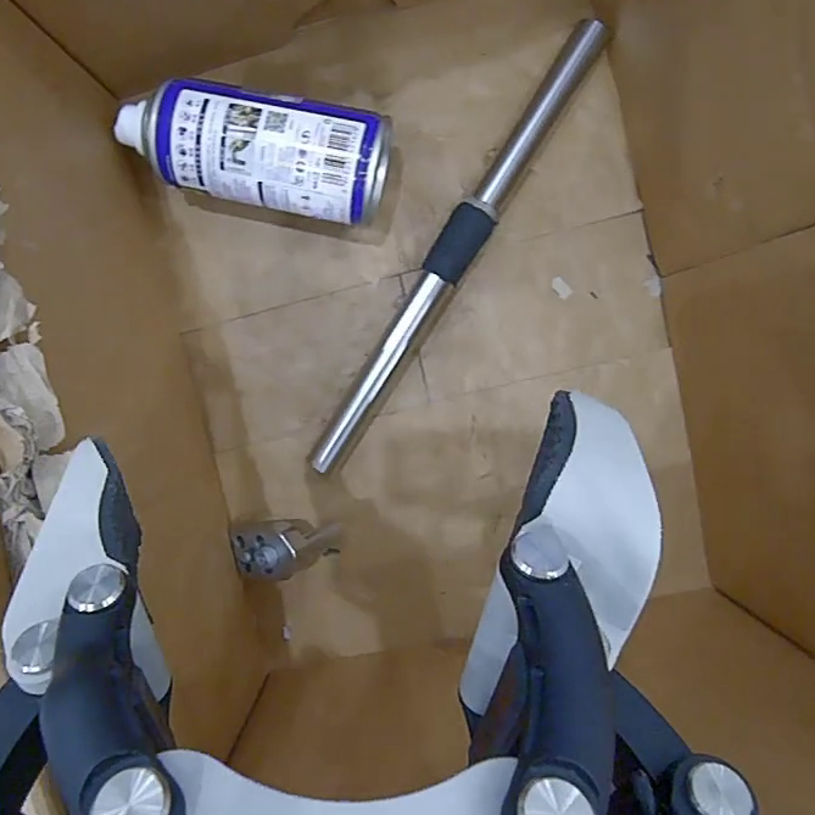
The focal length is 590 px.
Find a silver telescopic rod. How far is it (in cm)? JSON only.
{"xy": [472, 221], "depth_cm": 24.8}
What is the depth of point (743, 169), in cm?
17.7
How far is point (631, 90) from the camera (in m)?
0.237
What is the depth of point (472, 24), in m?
0.258
